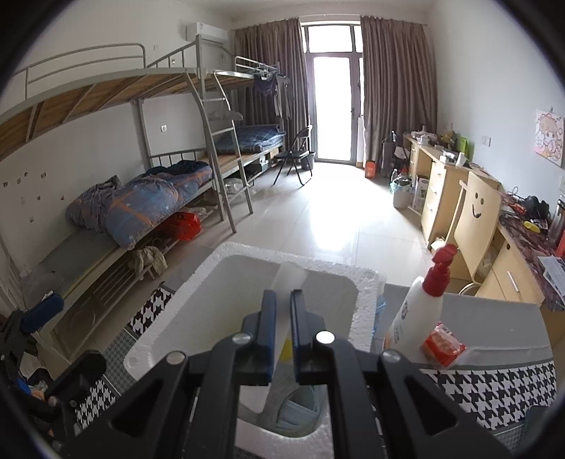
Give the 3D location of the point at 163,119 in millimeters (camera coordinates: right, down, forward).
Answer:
(-1491, -1513, 2083)

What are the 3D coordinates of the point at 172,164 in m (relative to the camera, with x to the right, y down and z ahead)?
(-1.291, -0.897, 2.192)

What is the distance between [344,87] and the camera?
2760mm

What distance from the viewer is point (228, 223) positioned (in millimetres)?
2102

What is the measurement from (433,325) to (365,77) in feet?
11.928

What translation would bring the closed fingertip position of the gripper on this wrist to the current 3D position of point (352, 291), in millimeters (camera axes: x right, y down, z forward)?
(62, 9, 56)

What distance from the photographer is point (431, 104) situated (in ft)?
7.366

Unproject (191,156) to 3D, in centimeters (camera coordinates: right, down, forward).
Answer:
(-117.0, -107.4, 246.4)

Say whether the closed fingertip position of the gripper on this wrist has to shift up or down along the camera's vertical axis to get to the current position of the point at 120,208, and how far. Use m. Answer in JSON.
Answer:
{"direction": "up", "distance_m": 0.222}

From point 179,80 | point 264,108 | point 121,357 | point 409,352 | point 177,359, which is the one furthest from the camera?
point 264,108

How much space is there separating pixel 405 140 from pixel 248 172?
2.352 meters

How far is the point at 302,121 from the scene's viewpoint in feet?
10.341

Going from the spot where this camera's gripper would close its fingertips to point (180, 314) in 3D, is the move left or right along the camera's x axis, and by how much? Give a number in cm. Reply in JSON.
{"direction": "left", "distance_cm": 9.3}

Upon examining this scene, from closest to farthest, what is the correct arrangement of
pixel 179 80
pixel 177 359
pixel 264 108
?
1. pixel 177 359
2. pixel 179 80
3. pixel 264 108

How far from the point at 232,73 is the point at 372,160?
7.669 feet

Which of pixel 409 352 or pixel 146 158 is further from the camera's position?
pixel 146 158

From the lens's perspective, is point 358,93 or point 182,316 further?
point 358,93

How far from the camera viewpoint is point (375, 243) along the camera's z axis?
1727 millimetres

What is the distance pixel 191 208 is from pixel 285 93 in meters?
2.343

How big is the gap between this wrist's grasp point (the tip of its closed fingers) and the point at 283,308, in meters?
0.005

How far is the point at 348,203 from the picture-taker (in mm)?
2344

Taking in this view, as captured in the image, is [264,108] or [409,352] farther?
[264,108]

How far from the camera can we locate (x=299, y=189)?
2.700 metres

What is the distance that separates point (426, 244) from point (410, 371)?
1988 mm

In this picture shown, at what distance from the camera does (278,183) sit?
2879 millimetres

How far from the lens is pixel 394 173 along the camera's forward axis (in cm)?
239.9

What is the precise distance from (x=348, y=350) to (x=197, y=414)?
0.180ft
